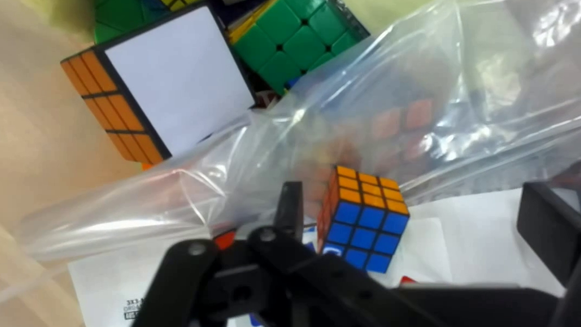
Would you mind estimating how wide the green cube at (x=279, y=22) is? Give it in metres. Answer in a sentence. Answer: The physical width of the green cube at (x=279, y=22) comes out to 0.018 m.
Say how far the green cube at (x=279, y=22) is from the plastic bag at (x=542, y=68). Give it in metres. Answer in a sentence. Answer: The estimated distance from the plastic bag at (x=542, y=68) to the green cube at (x=279, y=22) is 0.129 m.
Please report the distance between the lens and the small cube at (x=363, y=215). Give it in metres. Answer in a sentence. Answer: The scene depth at the small cube at (x=363, y=215) is 0.153 m.
